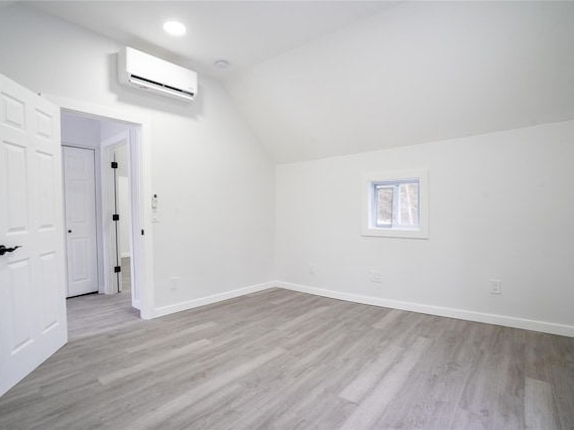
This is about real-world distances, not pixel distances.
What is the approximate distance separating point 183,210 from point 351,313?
2258mm

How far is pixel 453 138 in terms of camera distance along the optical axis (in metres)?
3.32

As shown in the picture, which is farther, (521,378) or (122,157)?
(122,157)

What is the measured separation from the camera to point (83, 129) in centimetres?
428

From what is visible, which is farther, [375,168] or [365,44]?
[375,168]

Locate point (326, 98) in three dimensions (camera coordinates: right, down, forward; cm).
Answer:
(44, -134, 354)

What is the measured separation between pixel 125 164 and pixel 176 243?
4.21m

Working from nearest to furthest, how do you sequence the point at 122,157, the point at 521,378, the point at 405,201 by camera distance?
the point at 521,378
the point at 405,201
the point at 122,157

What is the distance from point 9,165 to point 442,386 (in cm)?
320

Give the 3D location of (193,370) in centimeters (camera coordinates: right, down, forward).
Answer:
(-68, 112, 221)

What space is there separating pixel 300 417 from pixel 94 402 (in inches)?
48.4

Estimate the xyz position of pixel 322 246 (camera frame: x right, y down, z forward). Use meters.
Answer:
(0.49, 0.44, 4.35)

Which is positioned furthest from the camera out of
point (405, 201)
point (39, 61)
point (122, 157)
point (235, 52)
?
point (122, 157)

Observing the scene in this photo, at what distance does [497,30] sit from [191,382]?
11.3 feet

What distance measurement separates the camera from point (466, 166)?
3.26 meters

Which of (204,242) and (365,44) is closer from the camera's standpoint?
(365,44)

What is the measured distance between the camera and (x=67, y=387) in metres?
1.97

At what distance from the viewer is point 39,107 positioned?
7.62ft

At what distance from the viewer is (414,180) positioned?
12.0ft

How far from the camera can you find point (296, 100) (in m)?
3.74

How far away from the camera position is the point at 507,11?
7.59 feet

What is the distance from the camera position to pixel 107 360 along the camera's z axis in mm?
2353

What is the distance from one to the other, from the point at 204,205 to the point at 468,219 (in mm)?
2953
